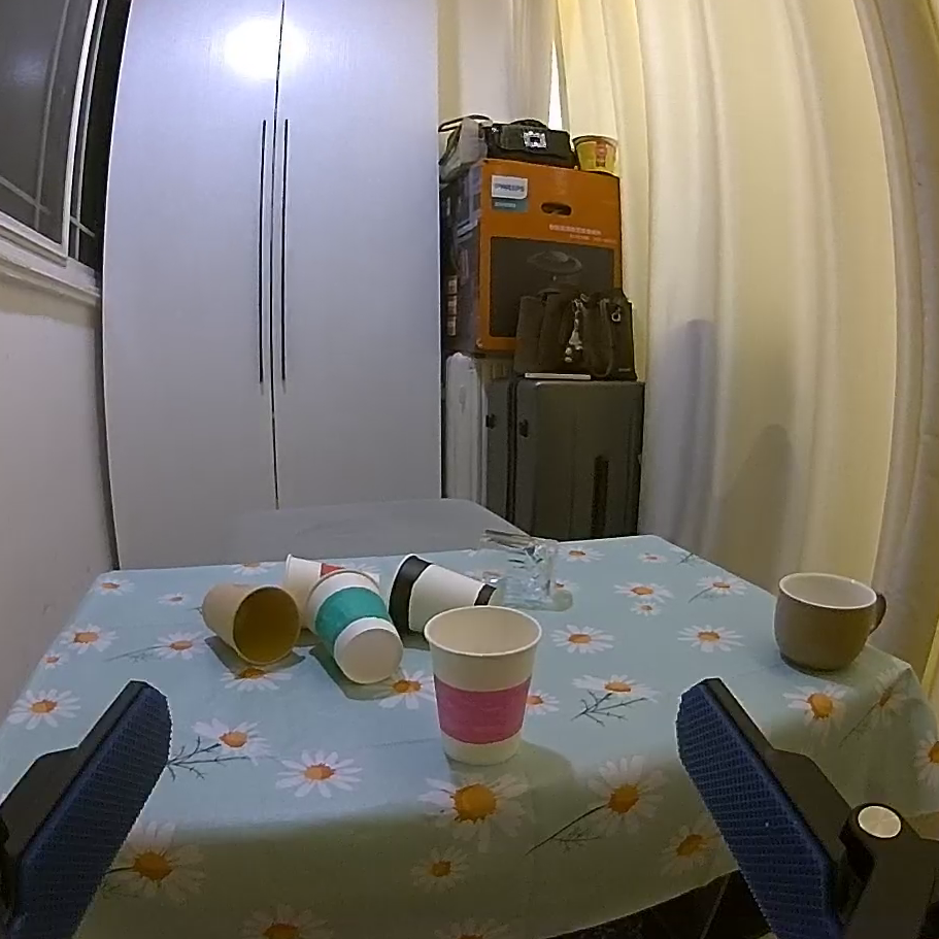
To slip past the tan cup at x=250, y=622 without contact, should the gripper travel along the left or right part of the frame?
right
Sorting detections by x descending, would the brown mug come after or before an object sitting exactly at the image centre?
before
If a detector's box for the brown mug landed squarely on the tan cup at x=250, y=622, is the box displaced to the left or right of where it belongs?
left
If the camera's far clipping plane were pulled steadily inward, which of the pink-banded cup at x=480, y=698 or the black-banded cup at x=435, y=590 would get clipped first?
the black-banded cup
